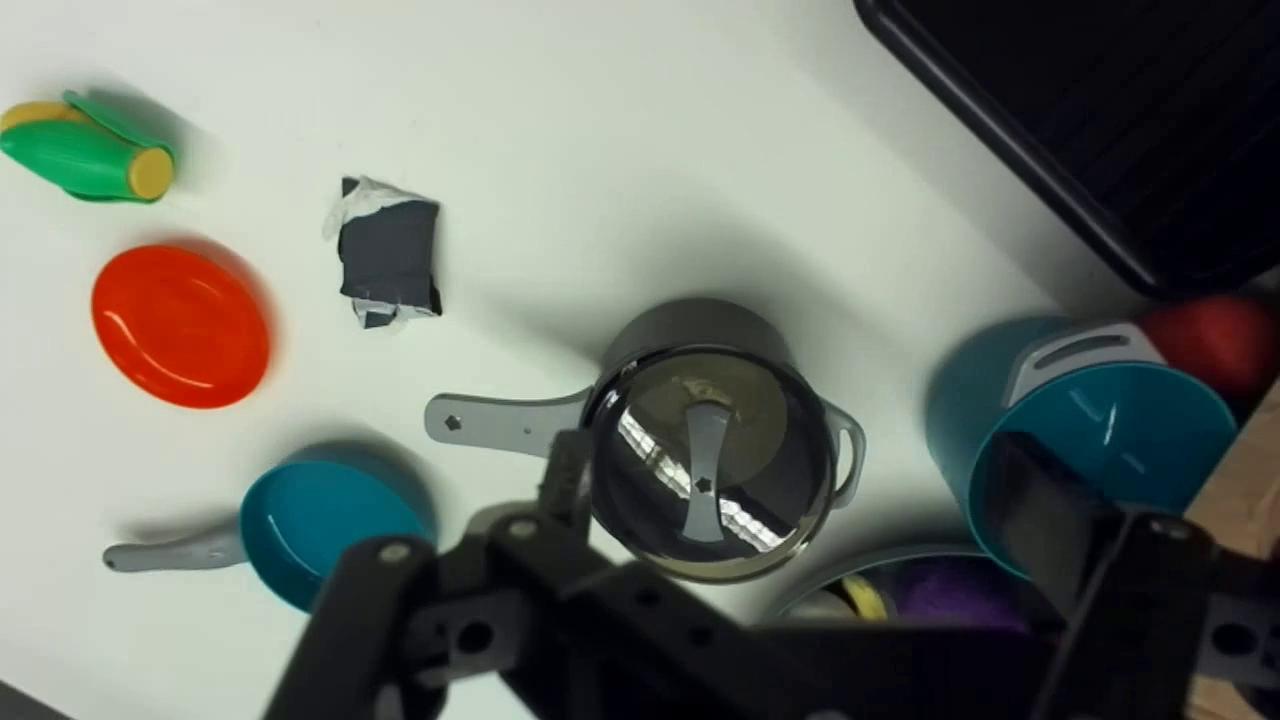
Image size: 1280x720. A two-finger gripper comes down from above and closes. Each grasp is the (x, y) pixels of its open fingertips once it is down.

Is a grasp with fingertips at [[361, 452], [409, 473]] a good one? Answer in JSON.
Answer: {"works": false, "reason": "too_narrow"}

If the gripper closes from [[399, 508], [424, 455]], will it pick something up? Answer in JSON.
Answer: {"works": true}

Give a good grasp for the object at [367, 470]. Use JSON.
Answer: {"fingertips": [[359, 490], [395, 427]]}

